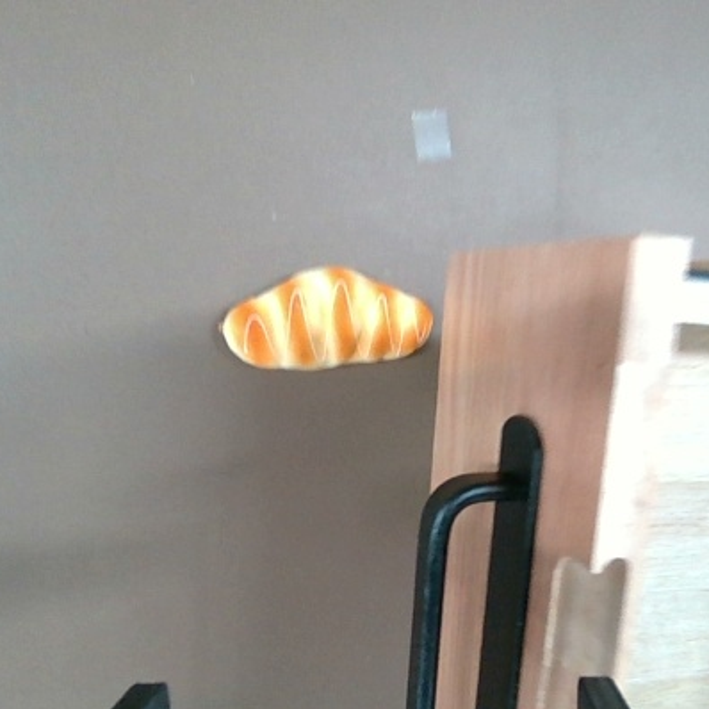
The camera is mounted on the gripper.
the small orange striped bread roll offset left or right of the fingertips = Left by 0.044 meters.
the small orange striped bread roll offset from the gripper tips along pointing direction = 0.281 meters.
